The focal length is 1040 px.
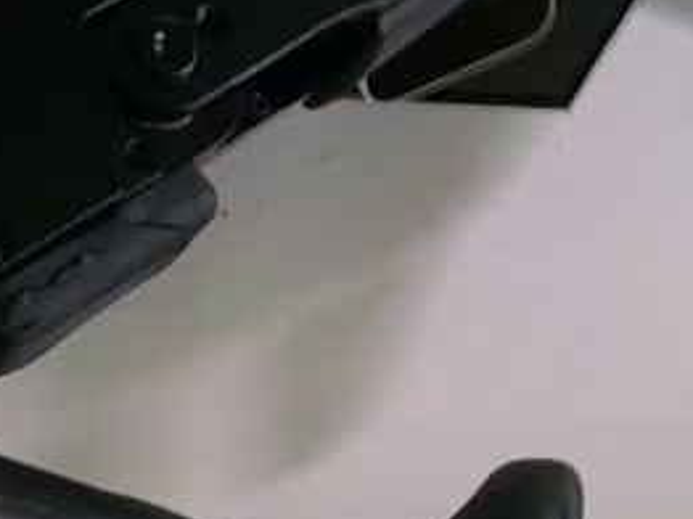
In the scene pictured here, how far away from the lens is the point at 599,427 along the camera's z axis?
1.672 feet

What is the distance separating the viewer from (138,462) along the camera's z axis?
0.38 m

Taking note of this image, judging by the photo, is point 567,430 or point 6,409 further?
point 567,430

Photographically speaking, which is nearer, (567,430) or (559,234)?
(559,234)

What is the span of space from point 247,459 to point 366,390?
56mm

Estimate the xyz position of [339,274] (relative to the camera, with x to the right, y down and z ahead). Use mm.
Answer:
(-2, 5, 343)

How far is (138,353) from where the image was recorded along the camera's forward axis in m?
0.34

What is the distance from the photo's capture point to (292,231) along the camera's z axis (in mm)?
319

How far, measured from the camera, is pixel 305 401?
1.295ft

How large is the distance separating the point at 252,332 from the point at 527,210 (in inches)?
4.00

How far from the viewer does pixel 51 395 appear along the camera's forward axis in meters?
0.34

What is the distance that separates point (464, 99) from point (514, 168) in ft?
0.30

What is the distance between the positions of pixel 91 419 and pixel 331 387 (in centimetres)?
9.2

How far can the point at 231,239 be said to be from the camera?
31.1 centimetres

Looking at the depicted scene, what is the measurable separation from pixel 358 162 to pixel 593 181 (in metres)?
0.09

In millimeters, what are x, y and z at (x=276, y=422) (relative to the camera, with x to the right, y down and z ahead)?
(-27, 63, 397)

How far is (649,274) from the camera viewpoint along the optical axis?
417 millimetres

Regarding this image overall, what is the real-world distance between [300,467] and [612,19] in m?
0.25

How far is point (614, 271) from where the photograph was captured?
1.330 ft

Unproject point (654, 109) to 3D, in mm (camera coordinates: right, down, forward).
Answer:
(98, -47, 339)
